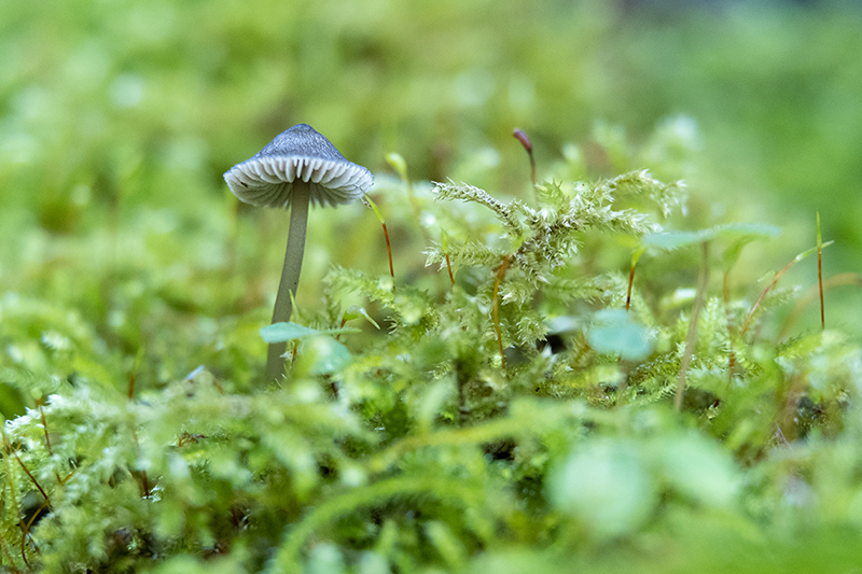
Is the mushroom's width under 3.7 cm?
yes
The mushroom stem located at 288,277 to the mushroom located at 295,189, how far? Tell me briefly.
My estimate is 1.4 cm.
